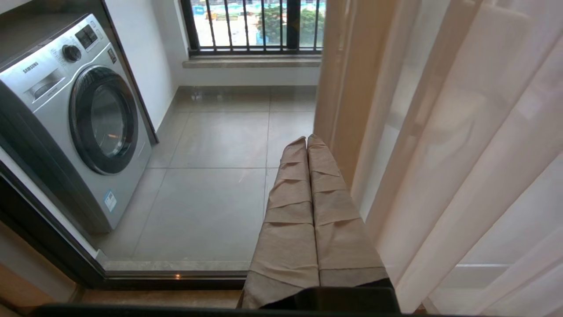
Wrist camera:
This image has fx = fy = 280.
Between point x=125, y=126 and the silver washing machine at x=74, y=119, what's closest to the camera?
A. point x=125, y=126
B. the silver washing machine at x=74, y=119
B
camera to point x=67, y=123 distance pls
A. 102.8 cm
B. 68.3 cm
A
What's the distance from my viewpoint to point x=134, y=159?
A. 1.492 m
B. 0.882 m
A
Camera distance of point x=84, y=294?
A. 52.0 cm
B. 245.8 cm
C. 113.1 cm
C
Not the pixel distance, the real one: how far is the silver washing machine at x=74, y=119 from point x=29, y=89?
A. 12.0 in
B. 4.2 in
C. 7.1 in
C
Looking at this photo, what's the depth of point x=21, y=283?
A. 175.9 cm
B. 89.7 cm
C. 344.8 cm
B
